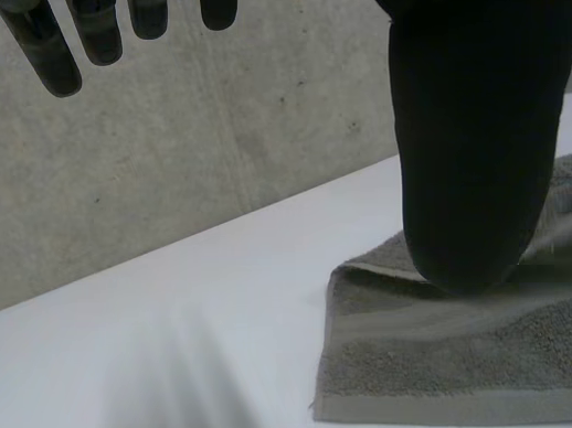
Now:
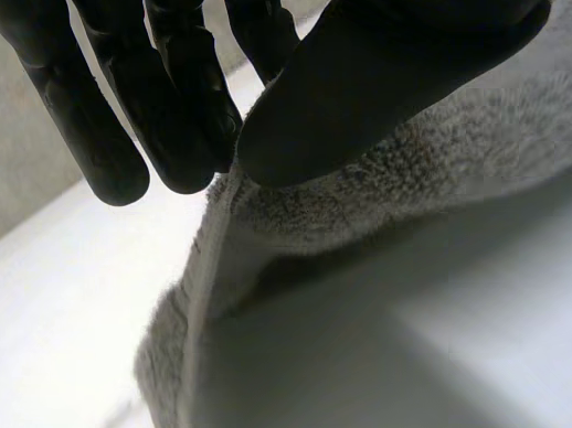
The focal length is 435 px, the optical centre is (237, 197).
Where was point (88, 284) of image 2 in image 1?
out of view
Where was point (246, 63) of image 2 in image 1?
[268, 205]
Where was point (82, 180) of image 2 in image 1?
[47, 292]
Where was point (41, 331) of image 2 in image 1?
out of view
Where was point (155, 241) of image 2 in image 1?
out of view
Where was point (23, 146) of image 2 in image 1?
out of view
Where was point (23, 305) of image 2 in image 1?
out of view
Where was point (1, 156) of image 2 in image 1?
out of view
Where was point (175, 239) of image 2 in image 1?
out of view
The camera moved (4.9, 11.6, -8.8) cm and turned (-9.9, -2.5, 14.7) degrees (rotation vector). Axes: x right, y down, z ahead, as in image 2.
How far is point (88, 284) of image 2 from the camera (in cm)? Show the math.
Match in image 1: out of view, so can't triangulate
Estimated depth ≈ 36.3 cm
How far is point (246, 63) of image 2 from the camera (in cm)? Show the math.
Match in image 1: (268, 205)
Lens distortion: small
With the camera's turn undone = (268, 205) rotated by (9.9, 2.5, -14.7) degrees = (279, 119)
Shift in y = 119 - 63 = 56 px
Pixels from centre = 119 - 197 = -78 px
Depth = (focal length × move down - pixels from centre × move ahead) / shift = (435 × 11.6 - (-78) × (-8.8)) / 56 = (5046 - 686.4) / 56 = 4359.6 / 56 = 77.9 cm
